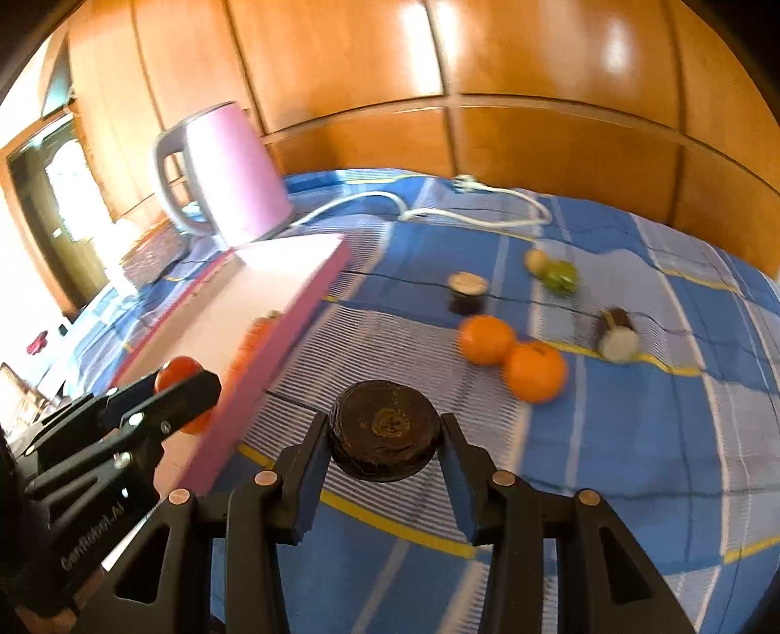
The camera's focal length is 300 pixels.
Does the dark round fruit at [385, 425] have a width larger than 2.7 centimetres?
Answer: Yes.
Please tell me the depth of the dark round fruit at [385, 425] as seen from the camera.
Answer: 10.4 centimetres.
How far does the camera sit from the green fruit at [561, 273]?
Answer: 22.2 centimetres.
